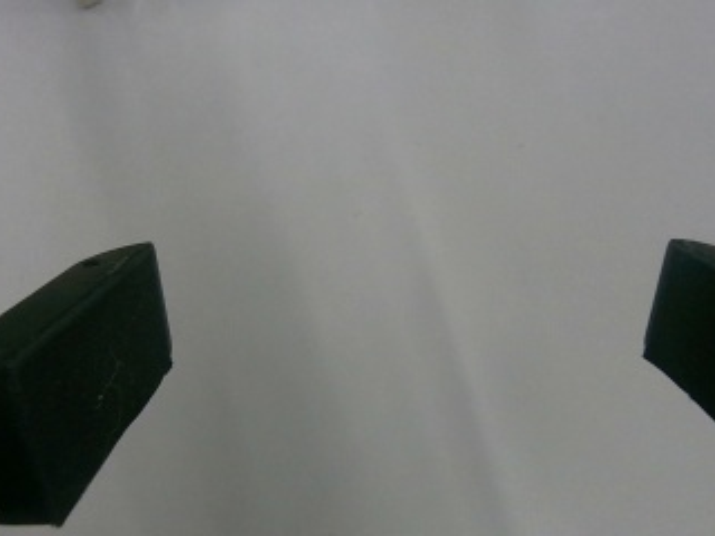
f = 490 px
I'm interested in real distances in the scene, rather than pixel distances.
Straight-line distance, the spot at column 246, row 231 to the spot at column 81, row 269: 140 millimeters.
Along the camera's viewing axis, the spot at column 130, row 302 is 77 millimeters out.
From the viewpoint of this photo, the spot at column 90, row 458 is 68 millimeters away.
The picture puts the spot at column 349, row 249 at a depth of 215 millimeters.
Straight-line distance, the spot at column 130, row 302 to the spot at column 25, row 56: 213 millimeters.
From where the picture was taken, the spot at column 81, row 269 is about 77 millimeters away.
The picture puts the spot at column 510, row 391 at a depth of 210 millimeters.
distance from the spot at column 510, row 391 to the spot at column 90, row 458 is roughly 178 millimeters
